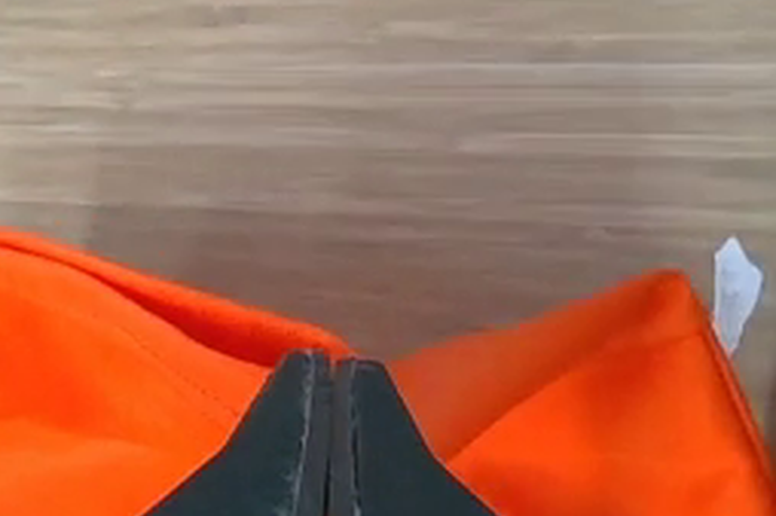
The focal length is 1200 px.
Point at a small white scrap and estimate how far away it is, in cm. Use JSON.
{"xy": [737, 279], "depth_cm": 26.4}
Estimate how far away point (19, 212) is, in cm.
33.3
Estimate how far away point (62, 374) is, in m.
0.292
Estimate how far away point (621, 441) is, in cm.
24.3
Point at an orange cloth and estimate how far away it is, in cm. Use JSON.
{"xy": [59, 386], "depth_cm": 29.6}
